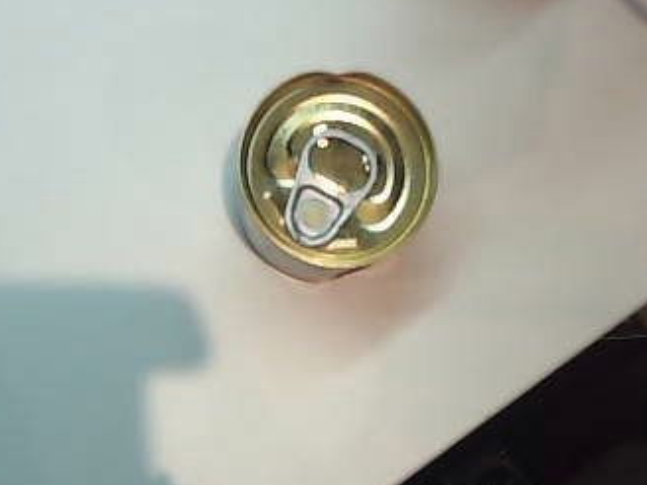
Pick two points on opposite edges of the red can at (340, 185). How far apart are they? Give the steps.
Physical span ≈ 5.3 cm
Edges: (260, 105), (399, 244)
Span in pixels = √((399 - 260)² + (244 - 105)²) = 197 px
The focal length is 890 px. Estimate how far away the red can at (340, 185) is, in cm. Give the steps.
Distance = focal length · physical span / span in pixels = 890 · 5.3 / 197 = 23.9 cm
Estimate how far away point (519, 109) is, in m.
0.286
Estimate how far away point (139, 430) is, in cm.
26.7
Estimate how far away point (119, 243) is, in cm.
26.9
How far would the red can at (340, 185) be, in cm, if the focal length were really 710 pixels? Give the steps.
Distance = focal length · physical span / span in pixels = 710 · 5.3 / 197 = 19.1 cm
